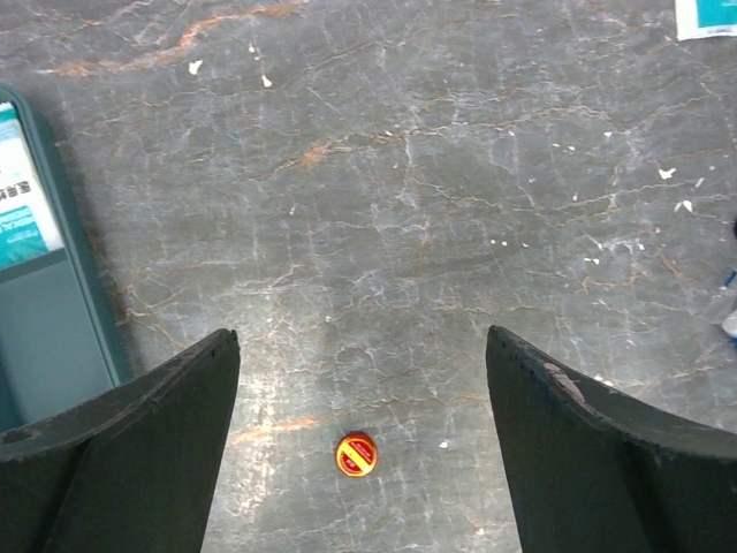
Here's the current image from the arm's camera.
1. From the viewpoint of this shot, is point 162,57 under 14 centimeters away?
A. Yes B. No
B.
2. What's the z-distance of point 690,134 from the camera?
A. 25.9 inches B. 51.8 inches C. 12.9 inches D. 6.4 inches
C.
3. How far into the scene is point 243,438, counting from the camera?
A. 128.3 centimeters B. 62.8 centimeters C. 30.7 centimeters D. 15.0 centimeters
C.
